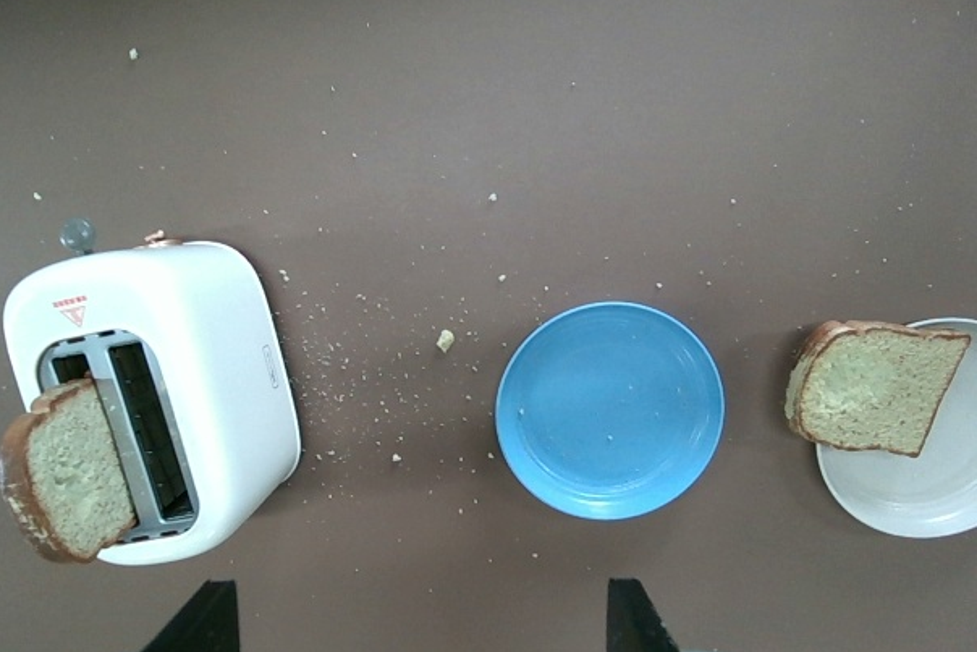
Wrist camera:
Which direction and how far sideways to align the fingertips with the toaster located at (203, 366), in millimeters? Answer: Approximately 169 mm to the left.
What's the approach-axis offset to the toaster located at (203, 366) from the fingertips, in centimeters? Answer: Roughly 26.5 cm ahead of the tips.
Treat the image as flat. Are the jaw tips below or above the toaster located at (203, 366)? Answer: In the image, the jaw tips are below the toaster located at (203, 366).
